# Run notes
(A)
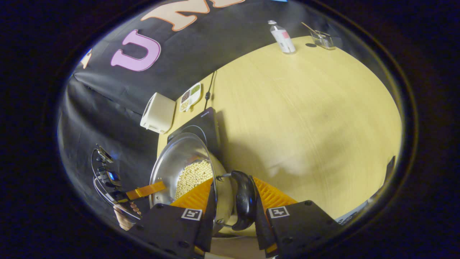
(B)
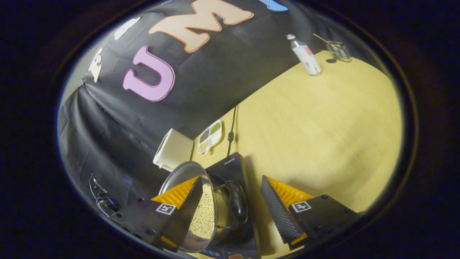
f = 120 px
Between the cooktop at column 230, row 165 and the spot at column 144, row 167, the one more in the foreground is the cooktop at column 230, row 165.
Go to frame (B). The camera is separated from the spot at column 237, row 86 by 19 in.
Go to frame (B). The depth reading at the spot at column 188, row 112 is 21 in.
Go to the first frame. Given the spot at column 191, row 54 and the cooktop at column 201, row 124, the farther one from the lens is the spot at column 191, row 54.
